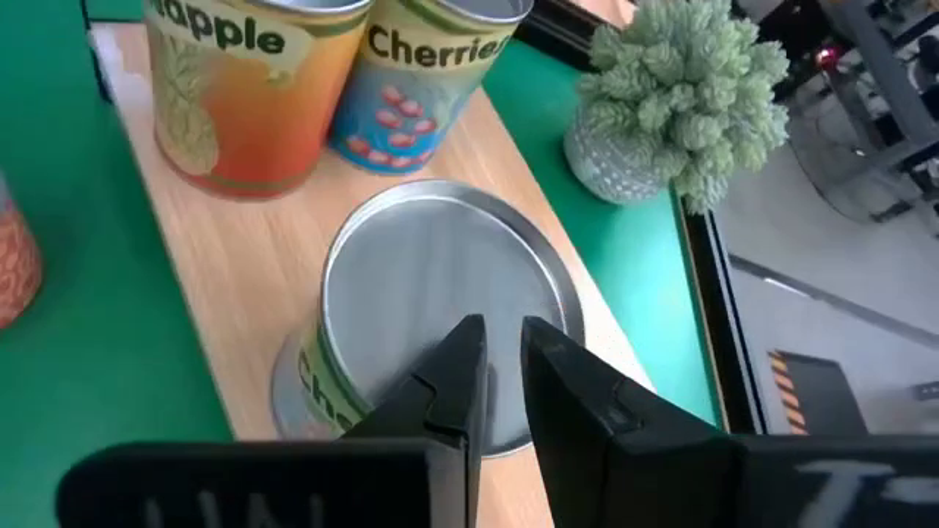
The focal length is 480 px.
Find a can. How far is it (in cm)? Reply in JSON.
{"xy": [253, 57], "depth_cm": 13.9}
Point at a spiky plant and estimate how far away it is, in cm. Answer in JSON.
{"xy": [677, 93], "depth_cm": 29.1}
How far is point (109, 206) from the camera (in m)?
0.22
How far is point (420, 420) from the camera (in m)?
0.06
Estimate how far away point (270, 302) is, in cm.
18.9
